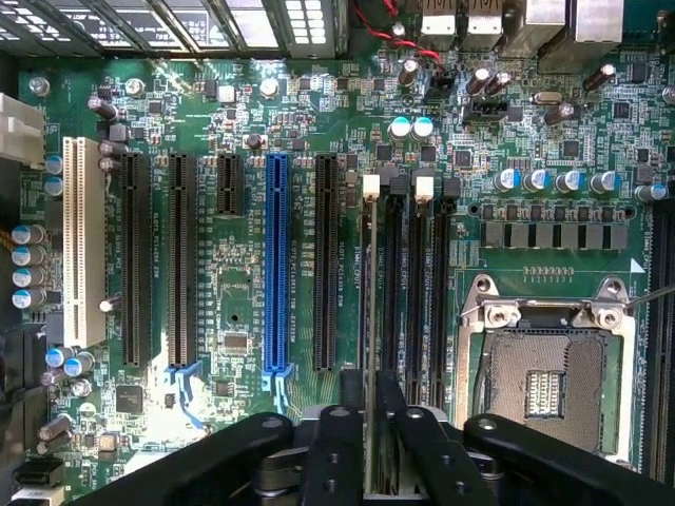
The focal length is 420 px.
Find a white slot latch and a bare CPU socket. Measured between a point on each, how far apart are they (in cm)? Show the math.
White slot latch: pixel (370, 188), depth ≈ 16.0 cm
Bare CPU socket: pixel (548, 380), depth ≈ 17.7 cm
Difference in the image plane ≈ 11.2 cm
Depth difference = 17.7 - 16.0 = 1.7 cm
Total distance = √(difference in the image plane² + depth difference²) = √(11.2² + 1.7²) = 11.3 cm
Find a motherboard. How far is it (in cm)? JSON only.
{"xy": [243, 274], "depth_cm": 18.1}
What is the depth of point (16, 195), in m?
0.179
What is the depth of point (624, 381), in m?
0.177
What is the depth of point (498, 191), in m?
0.176
